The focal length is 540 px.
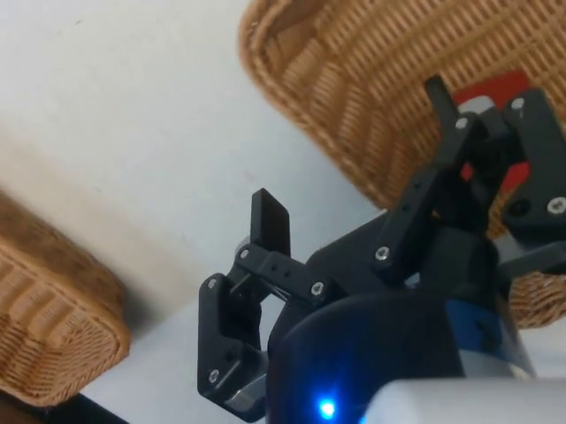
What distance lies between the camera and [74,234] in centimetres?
50.3

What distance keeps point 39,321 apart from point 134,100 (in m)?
0.297

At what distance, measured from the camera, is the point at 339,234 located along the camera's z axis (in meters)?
0.454

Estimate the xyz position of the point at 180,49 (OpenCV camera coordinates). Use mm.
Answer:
(-72, -121, 377)

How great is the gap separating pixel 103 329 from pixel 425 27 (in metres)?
0.351

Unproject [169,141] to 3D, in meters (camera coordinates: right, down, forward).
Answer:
(-0.091, -0.063, 0.425)

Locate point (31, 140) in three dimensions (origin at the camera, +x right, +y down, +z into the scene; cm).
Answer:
(-20.8, -6.7, 44.6)

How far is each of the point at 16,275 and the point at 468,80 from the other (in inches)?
17.69

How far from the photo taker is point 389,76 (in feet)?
1.148

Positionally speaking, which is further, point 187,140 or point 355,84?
point 187,140

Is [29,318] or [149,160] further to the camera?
[29,318]

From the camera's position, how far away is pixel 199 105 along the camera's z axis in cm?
40.2

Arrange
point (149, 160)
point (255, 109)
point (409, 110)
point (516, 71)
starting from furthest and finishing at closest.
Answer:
1. point (149, 160)
2. point (255, 109)
3. point (409, 110)
4. point (516, 71)

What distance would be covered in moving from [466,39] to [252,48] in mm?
132

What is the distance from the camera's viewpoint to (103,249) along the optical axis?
1.669ft

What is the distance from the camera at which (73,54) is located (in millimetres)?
393

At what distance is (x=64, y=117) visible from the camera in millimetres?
428

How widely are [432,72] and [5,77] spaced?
0.315 m

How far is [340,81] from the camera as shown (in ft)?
1.145

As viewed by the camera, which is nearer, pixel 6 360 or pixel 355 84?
pixel 355 84

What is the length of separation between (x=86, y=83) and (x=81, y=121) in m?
0.034

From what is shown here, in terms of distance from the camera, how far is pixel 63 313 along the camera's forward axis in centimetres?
55.8

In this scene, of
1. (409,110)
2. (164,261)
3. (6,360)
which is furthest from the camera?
(6,360)
